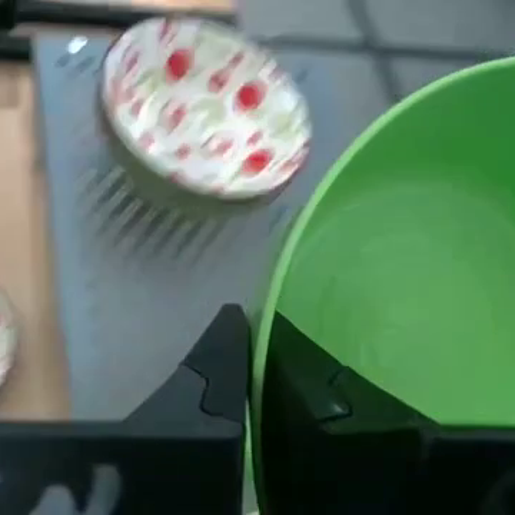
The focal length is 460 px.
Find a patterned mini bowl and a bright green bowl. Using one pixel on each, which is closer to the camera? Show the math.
Patterned mini bowl: pixel (205, 108), depth ≈ 31.1 cm
Bright green bowl: pixel (465, 278), depth ≈ 14.1 cm
Depths: 14.1 < 31.1
Closer to the camera: bright green bowl
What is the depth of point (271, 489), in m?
0.08
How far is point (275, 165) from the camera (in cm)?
26.7
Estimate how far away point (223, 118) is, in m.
0.31
